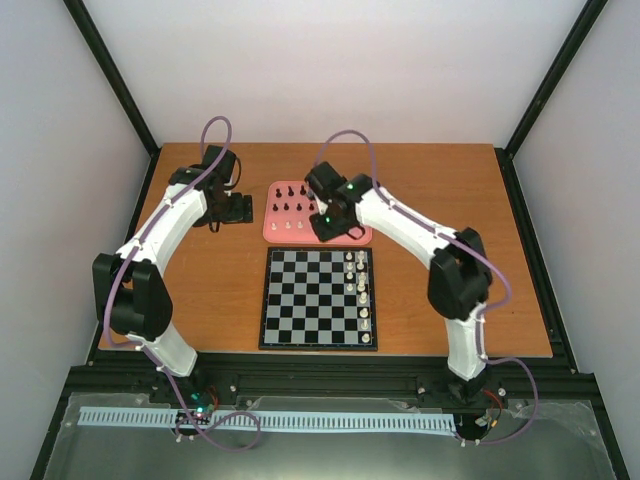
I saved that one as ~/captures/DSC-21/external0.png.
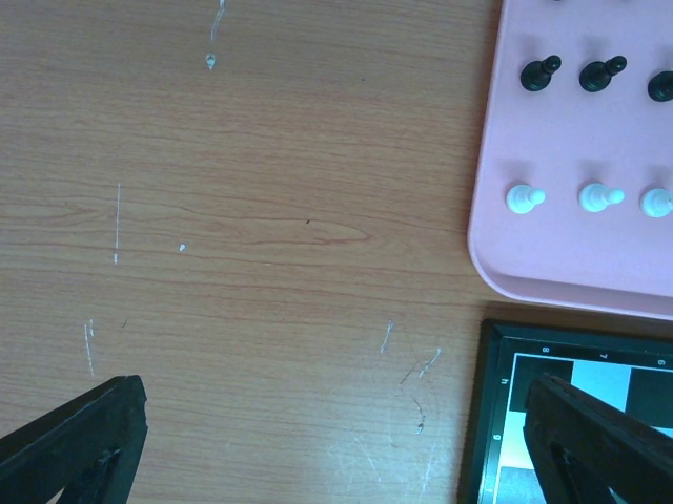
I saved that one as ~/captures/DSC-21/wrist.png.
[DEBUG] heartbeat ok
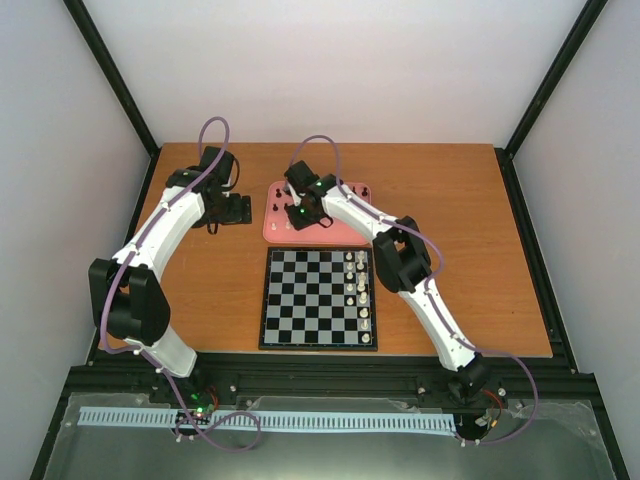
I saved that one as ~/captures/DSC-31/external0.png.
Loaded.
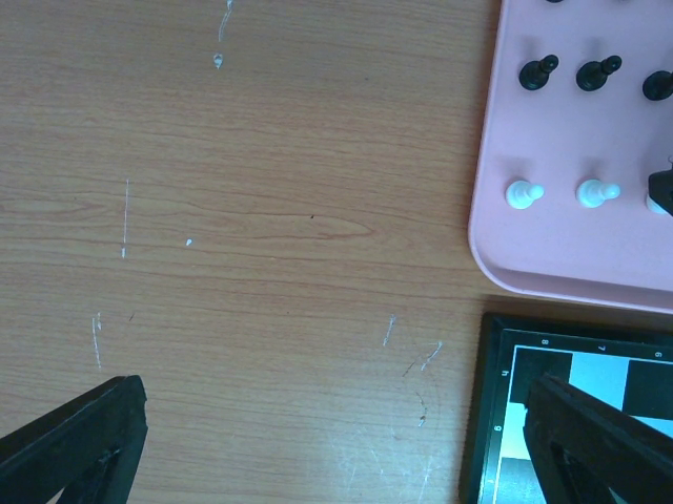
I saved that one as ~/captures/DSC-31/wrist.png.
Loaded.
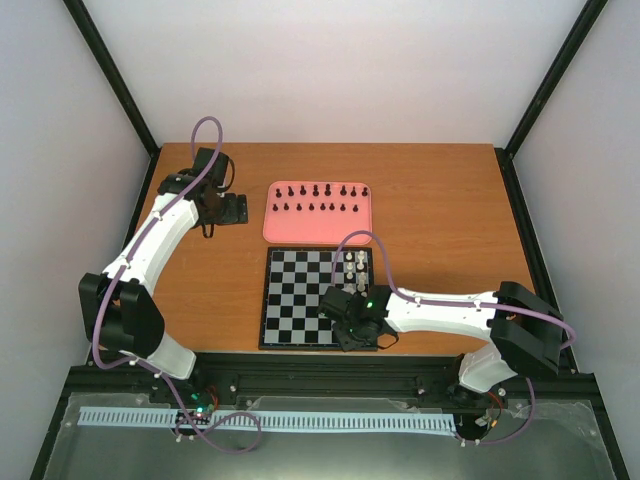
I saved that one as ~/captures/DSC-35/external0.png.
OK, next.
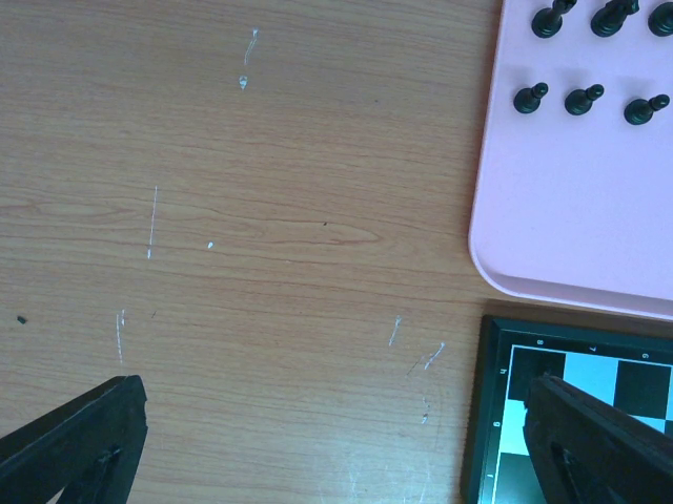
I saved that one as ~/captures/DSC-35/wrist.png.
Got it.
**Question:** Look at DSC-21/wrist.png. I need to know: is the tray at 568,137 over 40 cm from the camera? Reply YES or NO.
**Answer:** NO

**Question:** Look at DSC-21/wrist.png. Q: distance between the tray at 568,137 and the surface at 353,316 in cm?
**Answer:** 15.6

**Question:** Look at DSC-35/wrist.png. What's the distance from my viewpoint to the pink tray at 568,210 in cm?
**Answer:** 25.7

